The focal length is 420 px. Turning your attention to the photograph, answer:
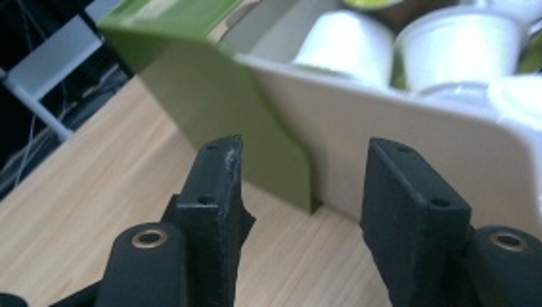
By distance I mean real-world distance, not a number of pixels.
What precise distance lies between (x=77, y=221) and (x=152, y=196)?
0.077 metres

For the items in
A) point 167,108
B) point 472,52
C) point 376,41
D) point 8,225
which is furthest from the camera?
point 8,225

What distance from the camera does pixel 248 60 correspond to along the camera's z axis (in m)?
0.162

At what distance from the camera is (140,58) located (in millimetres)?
242

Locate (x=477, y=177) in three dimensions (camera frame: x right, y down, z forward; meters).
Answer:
(0.062, 0.007, 0.124)

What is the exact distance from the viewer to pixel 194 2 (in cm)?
21.1

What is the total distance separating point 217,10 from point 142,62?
0.265ft

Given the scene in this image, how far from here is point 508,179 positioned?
118mm

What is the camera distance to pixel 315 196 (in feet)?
0.772

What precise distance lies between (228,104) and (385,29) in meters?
0.081

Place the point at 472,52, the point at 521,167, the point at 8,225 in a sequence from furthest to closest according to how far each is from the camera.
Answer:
the point at 8,225 → the point at 472,52 → the point at 521,167

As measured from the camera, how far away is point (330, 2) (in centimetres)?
22.7

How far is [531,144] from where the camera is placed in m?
0.104

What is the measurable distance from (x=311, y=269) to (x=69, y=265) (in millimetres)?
200

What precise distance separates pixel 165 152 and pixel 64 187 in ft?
0.392

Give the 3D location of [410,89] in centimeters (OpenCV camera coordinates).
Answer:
(5.8, -2.7, 17.5)

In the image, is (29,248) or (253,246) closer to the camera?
(253,246)

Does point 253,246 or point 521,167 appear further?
point 253,246

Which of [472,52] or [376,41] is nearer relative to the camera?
[472,52]

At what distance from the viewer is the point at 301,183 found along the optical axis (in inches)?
8.53

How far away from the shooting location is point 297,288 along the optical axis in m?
0.222

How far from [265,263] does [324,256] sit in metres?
0.036

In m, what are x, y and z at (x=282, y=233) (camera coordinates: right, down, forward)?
(0.007, 0.048, 0.251)
